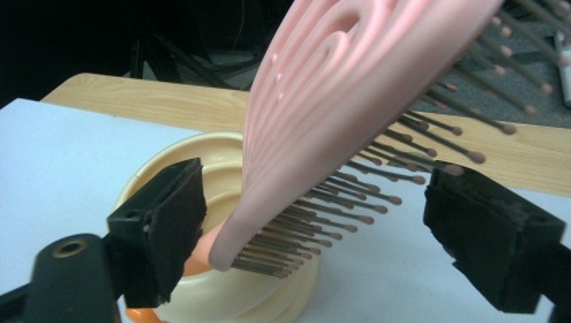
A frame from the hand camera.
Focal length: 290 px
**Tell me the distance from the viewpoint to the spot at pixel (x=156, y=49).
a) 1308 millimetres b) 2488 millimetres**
a)

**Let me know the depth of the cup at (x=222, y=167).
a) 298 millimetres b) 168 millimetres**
b)

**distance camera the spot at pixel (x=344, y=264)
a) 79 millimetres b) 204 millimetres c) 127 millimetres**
b)

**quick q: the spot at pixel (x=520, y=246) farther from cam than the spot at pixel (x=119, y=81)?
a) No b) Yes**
a)

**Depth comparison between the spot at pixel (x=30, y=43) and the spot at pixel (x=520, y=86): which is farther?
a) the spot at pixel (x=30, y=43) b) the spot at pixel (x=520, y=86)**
b)

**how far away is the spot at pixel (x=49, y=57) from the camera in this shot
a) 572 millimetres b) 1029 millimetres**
b)

